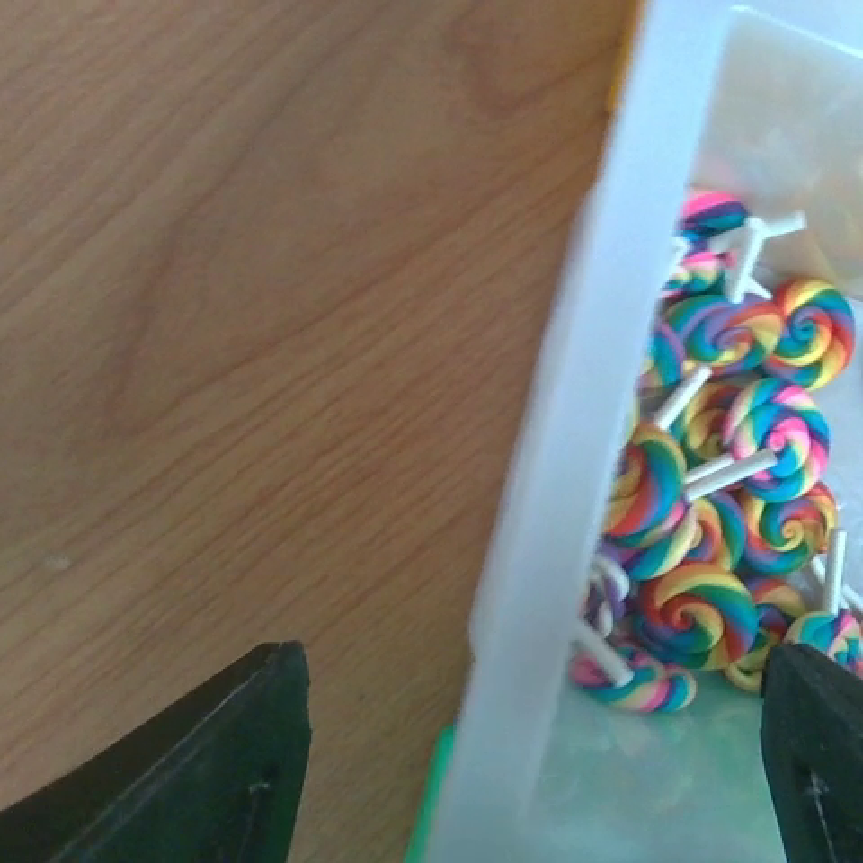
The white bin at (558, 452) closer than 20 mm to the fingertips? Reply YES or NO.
NO
